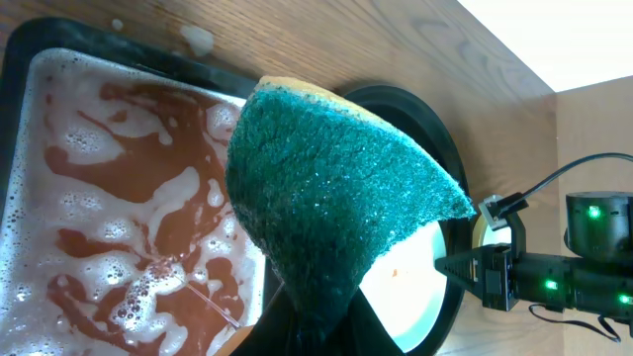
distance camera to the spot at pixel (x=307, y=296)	2.9 in.
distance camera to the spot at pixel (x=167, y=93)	9.6 in.
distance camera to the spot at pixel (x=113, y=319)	8.4 in.
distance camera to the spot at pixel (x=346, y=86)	15.0 in.
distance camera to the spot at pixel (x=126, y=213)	8.8 in.
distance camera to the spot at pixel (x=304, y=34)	13.6 in.
